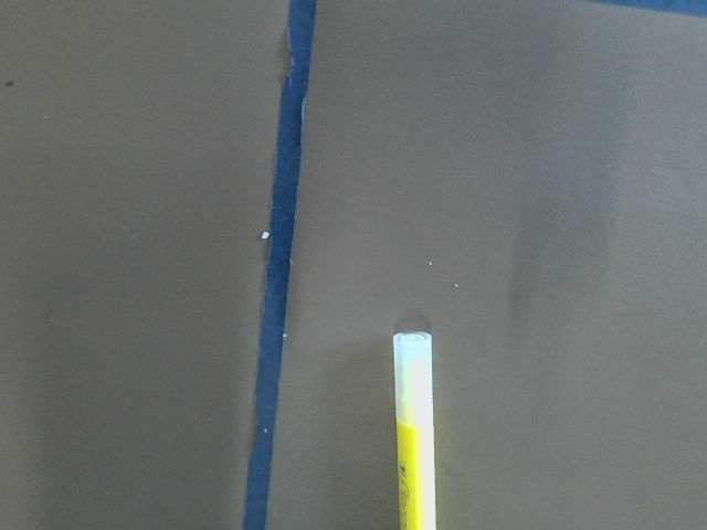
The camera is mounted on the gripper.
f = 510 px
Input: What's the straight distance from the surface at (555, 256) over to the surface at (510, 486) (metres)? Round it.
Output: 0.11 m
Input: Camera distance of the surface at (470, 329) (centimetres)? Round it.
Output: Somewhere near 22 cm.
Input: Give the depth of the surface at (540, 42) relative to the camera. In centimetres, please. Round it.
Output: Estimated at 20 cm.
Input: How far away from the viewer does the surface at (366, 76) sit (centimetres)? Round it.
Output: Maybe 20 cm.
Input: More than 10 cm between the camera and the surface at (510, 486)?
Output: Yep.
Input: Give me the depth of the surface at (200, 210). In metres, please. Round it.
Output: Roughly 0.21 m.
